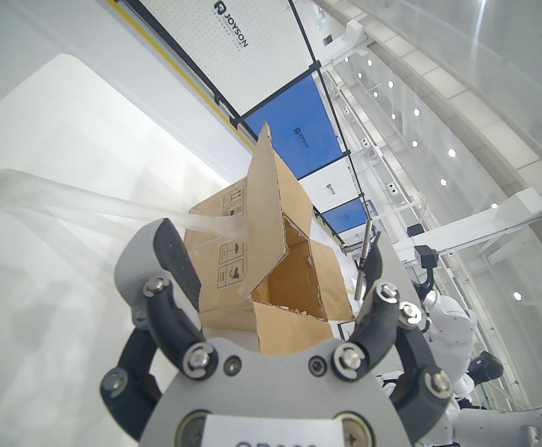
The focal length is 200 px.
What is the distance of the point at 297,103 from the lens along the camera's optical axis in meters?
2.351

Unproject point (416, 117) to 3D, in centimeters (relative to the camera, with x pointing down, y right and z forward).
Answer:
(-377.9, 496.6, 697.1)

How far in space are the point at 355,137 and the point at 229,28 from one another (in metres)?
6.399

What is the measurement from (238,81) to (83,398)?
99.86 inches

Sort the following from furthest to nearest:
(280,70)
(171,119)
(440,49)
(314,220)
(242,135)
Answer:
(440,49), (314,220), (242,135), (280,70), (171,119)

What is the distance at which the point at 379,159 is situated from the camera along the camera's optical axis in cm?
701.1

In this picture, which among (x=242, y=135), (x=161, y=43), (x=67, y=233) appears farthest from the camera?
(x=242, y=135)

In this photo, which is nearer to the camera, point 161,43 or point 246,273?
point 246,273

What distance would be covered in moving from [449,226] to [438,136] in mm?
3101

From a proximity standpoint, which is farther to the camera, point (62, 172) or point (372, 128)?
point (372, 128)

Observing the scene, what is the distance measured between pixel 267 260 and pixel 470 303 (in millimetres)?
9719

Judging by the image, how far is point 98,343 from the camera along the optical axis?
224mm

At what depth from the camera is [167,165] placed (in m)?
0.435

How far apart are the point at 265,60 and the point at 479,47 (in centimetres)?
703.6

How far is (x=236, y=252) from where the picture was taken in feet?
0.993

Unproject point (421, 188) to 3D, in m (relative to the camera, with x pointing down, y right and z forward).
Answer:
(-1.264, 5.172, 7.111)

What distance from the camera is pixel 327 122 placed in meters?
2.605

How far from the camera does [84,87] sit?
1.067 ft

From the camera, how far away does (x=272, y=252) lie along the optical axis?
20.7 centimetres

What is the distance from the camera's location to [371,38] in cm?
731.8

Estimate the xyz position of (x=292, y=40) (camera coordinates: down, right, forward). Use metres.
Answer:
(-1.724, 0.142, 1.822)

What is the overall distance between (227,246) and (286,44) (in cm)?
232.4

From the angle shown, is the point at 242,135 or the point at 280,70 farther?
the point at 242,135
